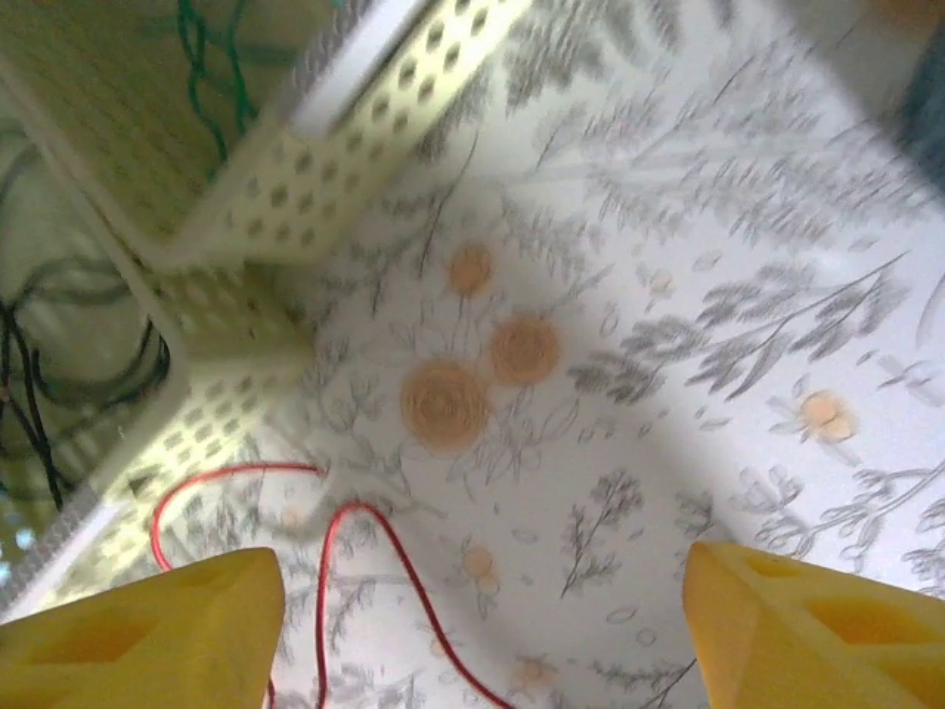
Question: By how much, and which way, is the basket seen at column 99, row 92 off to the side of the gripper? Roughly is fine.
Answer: Roughly 15cm to the left for the basket seen at column 99, row 92.

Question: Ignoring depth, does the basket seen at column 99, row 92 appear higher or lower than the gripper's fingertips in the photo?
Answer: The basket seen at column 99, row 92 is higher in the photo.

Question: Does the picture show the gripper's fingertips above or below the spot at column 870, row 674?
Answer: The gripper's fingertips appear above the spot at column 870, row 674 in the picture.

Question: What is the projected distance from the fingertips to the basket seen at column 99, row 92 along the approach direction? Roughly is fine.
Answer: Still 19cm.

